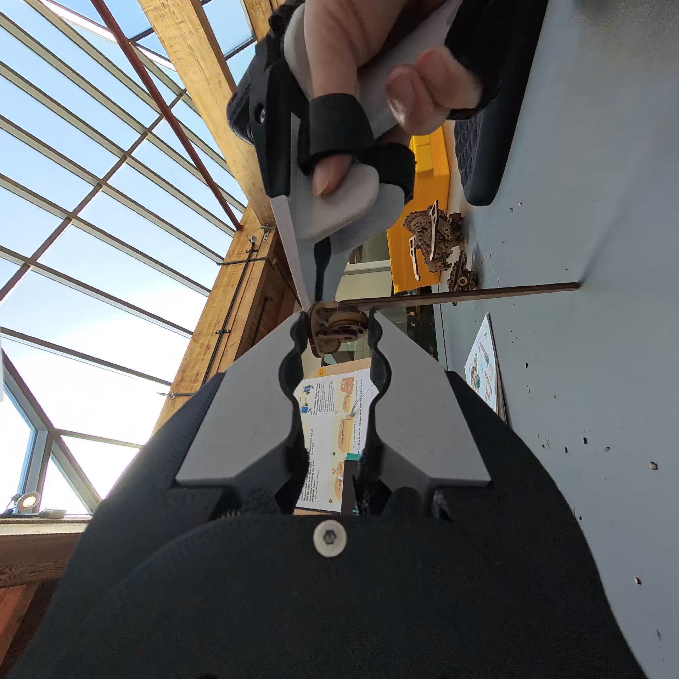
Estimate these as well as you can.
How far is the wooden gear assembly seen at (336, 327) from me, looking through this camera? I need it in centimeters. ~14.2 centimeters
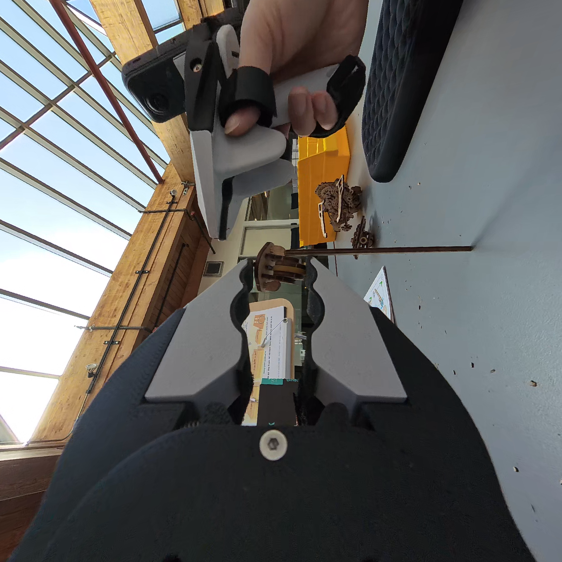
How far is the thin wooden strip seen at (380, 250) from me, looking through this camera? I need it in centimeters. ~14.3 centimeters
